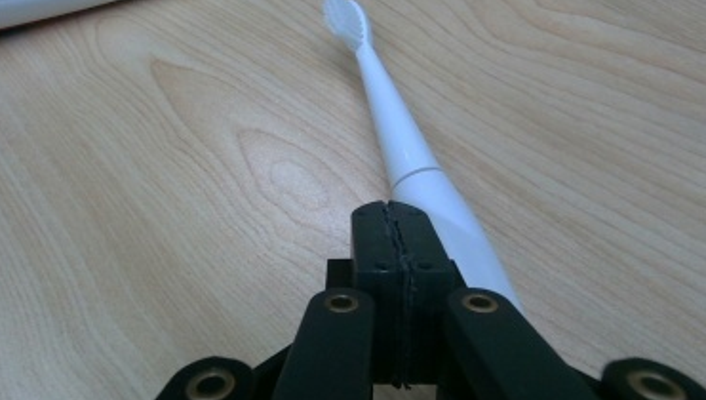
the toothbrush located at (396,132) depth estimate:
13 centimetres
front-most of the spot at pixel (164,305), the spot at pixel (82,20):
the spot at pixel (164,305)
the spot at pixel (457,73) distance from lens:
15 centimetres
